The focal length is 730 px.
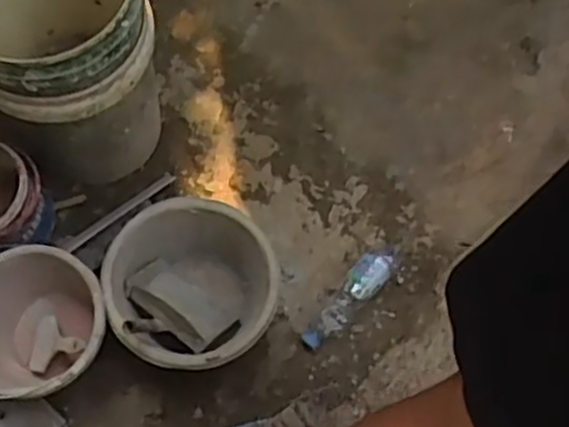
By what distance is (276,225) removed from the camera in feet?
5.05

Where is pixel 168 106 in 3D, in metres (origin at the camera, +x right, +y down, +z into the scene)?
(-0.260, -0.240, 1.631)

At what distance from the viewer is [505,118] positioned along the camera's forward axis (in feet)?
5.71

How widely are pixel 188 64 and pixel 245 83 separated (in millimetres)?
138

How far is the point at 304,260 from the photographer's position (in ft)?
4.97

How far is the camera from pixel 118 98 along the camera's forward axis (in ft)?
4.06

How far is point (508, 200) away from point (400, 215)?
0.776 feet

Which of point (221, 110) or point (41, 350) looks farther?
point (221, 110)

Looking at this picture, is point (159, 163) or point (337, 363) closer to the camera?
point (337, 363)

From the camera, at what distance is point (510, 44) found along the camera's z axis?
1779mm

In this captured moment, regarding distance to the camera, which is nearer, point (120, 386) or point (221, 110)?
point (120, 386)

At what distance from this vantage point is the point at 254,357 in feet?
4.58

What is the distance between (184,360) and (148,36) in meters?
0.56

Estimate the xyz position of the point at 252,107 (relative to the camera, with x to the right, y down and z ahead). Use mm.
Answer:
(-73, -242, 1663)

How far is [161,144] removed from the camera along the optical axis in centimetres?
160.8

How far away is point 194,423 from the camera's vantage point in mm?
1376

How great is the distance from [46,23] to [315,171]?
62.3 centimetres

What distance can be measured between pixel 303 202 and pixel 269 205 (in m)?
0.07

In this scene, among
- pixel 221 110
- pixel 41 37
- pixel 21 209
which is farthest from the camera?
pixel 221 110

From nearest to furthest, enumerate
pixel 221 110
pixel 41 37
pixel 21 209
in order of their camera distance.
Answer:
pixel 21 209
pixel 41 37
pixel 221 110

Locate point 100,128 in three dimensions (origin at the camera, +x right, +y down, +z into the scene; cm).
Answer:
(-32.8, -15.2, 129.5)

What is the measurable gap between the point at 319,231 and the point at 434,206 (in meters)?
0.25

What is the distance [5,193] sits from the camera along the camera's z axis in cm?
152.0
